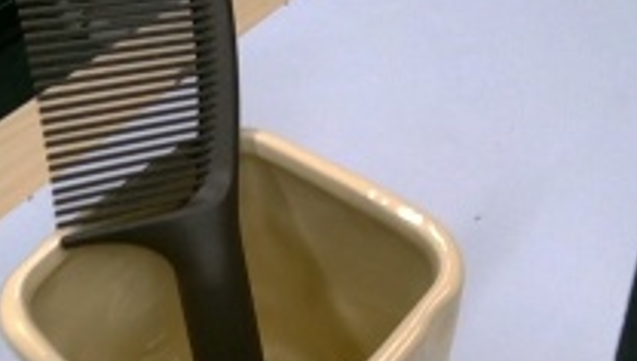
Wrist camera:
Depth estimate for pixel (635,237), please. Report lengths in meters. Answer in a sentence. The camera is 0.286 m from pixel (635,237).
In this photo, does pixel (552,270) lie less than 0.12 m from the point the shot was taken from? No
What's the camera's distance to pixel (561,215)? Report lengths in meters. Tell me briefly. Maybe 0.296 m.
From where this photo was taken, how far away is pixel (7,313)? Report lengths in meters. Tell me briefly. Around 0.135 m.
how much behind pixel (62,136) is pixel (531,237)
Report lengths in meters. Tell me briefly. 0.142 m behind.
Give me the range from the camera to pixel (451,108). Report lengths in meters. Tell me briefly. 0.352 m, roughly.
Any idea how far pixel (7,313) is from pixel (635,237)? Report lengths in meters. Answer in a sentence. They're about 0.248 m apart.
